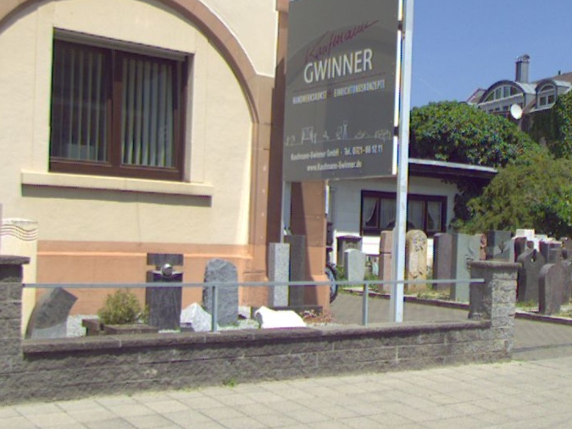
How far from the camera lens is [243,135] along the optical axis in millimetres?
10998

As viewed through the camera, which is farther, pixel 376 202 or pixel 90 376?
pixel 376 202

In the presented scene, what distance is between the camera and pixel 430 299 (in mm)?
15432

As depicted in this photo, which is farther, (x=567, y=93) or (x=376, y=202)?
(x=567, y=93)

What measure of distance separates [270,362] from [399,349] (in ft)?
5.03

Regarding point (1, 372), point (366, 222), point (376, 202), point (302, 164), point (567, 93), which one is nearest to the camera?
point (1, 372)

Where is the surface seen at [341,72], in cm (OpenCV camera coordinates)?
(66, -158, 985)

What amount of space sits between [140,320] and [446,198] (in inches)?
667

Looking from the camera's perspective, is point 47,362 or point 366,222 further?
point 366,222

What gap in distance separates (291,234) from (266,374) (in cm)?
373

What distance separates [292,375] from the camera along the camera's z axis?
24.9 feet

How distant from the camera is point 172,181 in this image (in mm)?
10309

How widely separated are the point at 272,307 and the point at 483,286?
2.38m

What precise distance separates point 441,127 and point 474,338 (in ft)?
52.0

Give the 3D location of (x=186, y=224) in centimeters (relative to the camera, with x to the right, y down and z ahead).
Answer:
(-123, 12, 1048)

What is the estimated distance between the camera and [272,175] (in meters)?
11.2

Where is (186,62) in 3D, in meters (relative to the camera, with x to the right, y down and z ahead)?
(-1.24, -1.83, 10.67)

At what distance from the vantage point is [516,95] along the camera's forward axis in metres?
53.3

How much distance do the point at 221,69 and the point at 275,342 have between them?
4.43 metres

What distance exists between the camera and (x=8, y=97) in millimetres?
9205

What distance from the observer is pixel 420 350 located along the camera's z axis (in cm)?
852

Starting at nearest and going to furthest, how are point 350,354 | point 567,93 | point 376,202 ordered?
point 350,354 → point 376,202 → point 567,93

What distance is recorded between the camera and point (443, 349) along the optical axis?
8685 mm
